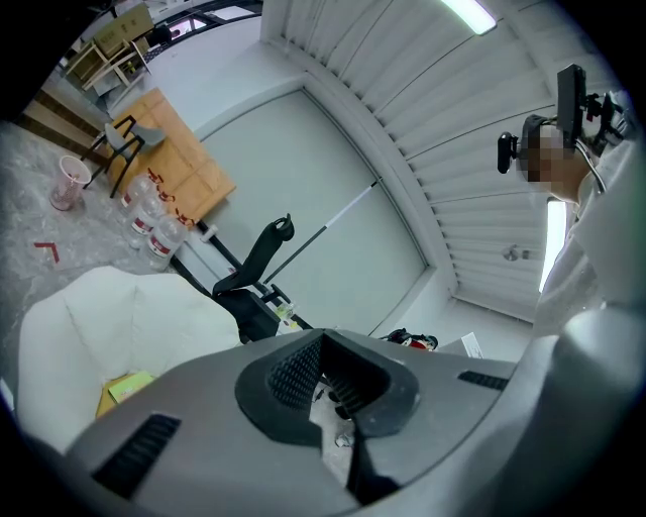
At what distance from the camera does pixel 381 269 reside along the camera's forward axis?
1.95 m

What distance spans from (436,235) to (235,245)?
2.61 m

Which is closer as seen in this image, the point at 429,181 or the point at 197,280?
the point at 197,280

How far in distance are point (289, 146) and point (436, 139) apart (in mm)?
1567

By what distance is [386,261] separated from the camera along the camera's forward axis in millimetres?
1962

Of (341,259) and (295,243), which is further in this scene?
(341,259)

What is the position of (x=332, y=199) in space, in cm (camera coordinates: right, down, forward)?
(11.4, -65.7, 163.9)

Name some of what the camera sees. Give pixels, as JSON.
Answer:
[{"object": "book", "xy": [124, 389]}]

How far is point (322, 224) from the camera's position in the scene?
5.367ft

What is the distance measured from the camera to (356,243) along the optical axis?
1.79 m

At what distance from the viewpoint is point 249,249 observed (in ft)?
4.69

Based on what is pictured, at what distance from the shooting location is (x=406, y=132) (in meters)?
1.30

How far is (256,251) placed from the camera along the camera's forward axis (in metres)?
0.90

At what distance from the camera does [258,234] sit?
4.732ft

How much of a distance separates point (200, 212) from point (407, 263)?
2.55 meters

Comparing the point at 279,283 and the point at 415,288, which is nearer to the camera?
the point at 279,283

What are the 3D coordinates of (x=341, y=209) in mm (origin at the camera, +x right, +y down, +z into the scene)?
(219, -554, 1684)

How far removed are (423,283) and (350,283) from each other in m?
1.24
